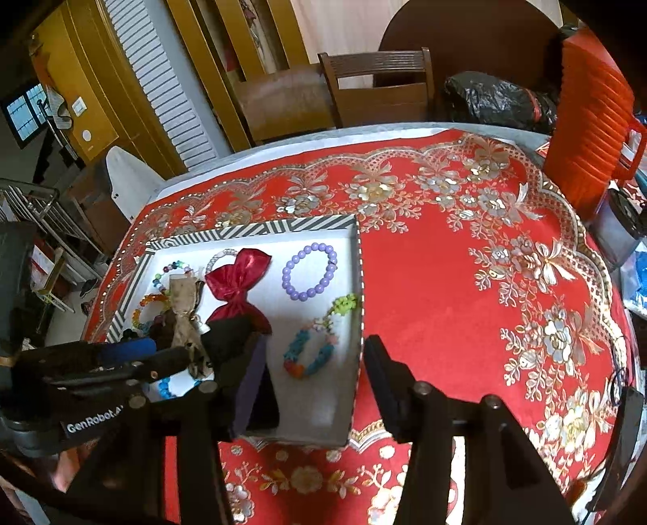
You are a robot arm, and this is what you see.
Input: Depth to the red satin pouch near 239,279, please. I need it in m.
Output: 0.273m
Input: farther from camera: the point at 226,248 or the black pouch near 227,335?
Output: the point at 226,248
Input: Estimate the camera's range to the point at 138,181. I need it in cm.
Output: 74.4cm
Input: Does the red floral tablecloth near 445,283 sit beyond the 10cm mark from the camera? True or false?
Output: true
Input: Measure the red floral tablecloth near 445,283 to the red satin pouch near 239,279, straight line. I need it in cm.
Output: 22.6cm
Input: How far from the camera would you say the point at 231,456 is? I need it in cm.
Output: 18.0cm
